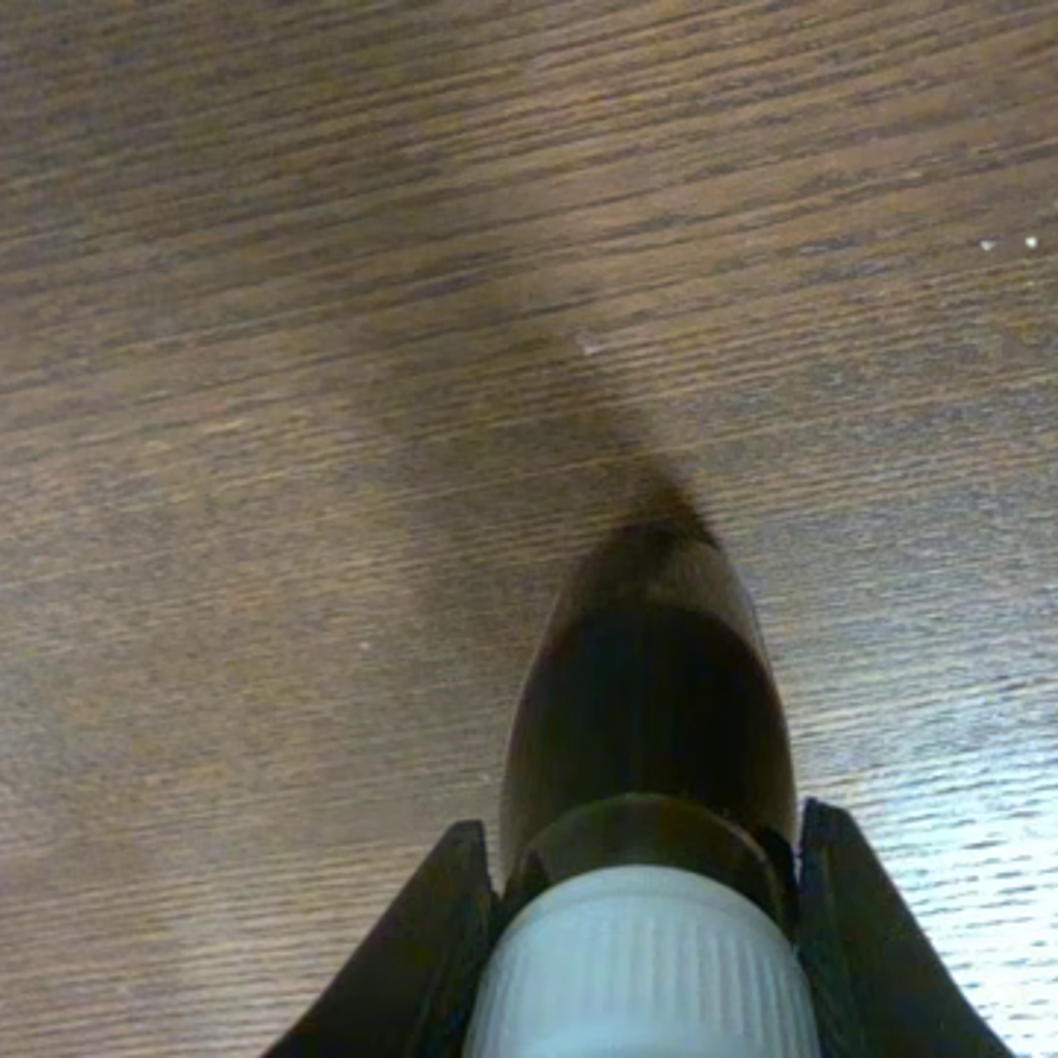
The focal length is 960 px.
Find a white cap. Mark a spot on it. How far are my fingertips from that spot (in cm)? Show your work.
Where the fingertips would meet: at (591, 875), depth ~ 9.5 cm
White cap: at (645, 968), depth ~ 6.6 cm
Ahead = object depth - fingertip depth = 6.6 - 9.5 = -2.9 cm
Right of the fingertips ~ 0.4 cm
Down from the fingertips ~ -0.4 cm
Total distance = sqrt(ahead**2 + right**2 + down**2) = sqrt((-2.9)**2 + 0.4**2 + (-0.4)**2) = 3.0 cm
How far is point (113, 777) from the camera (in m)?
0.184
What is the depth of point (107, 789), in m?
0.185
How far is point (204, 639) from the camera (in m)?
0.177
